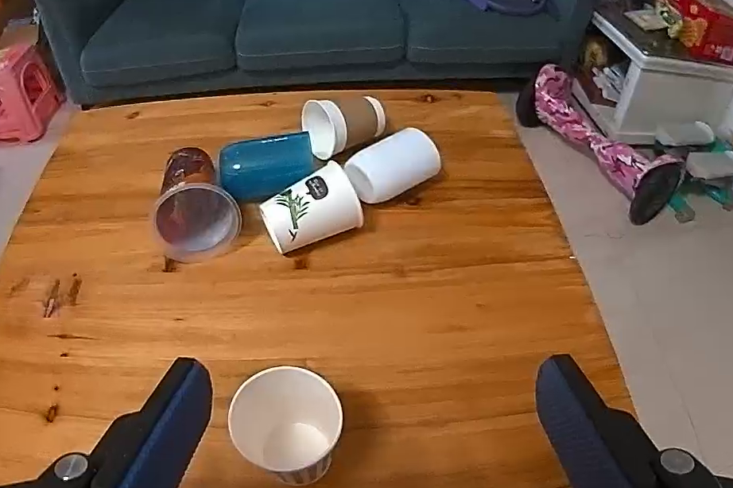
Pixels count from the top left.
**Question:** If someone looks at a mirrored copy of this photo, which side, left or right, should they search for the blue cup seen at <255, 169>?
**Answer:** Right.

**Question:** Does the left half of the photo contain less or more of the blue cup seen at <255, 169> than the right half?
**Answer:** More.

